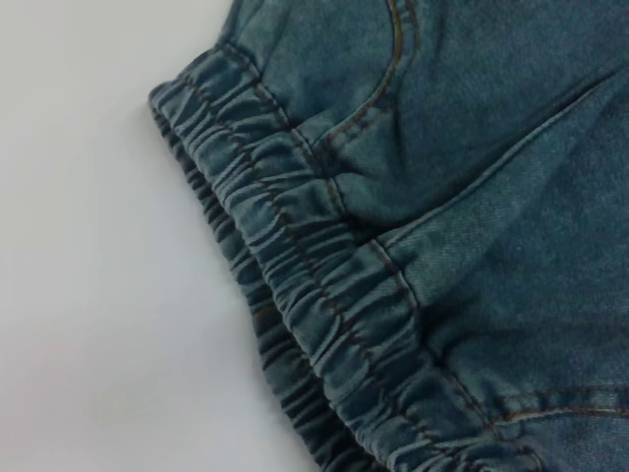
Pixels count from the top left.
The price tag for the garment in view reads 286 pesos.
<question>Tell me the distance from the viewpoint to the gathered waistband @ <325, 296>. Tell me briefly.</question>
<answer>The gathered waistband @ <325, 296> is at a depth of 23 centimeters.</answer>
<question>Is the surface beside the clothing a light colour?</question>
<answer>Yes, it is.</answer>
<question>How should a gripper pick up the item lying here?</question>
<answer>Pinch a thick fold of the fabric firmly and lift slowly so it doesn't slip.</answer>
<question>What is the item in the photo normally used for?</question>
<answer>Wearing on the lower body</answer>
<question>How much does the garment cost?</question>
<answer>The garment costs 286 pesos.</answer>
